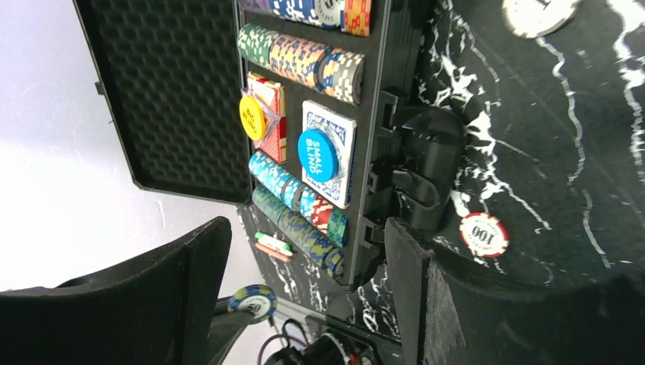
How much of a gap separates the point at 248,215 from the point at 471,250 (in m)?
0.52

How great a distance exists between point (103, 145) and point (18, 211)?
0.18 m

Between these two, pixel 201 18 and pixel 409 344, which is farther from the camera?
pixel 201 18

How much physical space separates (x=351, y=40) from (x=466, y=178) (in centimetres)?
14.3

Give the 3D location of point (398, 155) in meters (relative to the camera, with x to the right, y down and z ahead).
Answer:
(0.073, -0.029, 0.317)

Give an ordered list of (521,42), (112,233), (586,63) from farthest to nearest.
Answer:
(112,233) > (521,42) > (586,63)

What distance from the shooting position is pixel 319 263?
374 millimetres

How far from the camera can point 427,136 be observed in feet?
0.94

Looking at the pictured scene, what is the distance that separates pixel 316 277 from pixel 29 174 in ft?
1.82

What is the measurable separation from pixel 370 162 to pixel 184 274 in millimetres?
202

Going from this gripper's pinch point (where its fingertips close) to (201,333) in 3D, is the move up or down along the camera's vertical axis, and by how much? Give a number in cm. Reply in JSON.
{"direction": "down", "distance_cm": 3.3}

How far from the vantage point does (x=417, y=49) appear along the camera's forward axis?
251 mm

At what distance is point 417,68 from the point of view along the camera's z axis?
271 millimetres

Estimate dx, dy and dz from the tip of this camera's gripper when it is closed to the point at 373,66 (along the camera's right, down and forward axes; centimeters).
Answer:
(4.5, -10.5, 9.1)

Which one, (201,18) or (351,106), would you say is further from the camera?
(201,18)

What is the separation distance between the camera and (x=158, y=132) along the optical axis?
0.49m

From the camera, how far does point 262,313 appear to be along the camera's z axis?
0.900 ft

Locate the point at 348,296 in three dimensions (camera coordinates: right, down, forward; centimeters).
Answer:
(3.8, 16.4, 48.5)

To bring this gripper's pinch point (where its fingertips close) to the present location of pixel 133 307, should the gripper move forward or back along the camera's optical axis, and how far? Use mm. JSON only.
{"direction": "back", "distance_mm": 77}

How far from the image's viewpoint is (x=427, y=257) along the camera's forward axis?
3.72 inches

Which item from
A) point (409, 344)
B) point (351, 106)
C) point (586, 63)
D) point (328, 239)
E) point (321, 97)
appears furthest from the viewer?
point (328, 239)

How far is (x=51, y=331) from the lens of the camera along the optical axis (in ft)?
0.17

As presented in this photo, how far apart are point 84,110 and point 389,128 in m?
0.67

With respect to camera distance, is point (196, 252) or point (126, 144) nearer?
point (196, 252)

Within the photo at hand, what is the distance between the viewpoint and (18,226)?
1.906 ft

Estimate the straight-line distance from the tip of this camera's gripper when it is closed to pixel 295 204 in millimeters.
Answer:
233

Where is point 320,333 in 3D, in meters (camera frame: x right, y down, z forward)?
(-0.005, 0.268, 0.596)
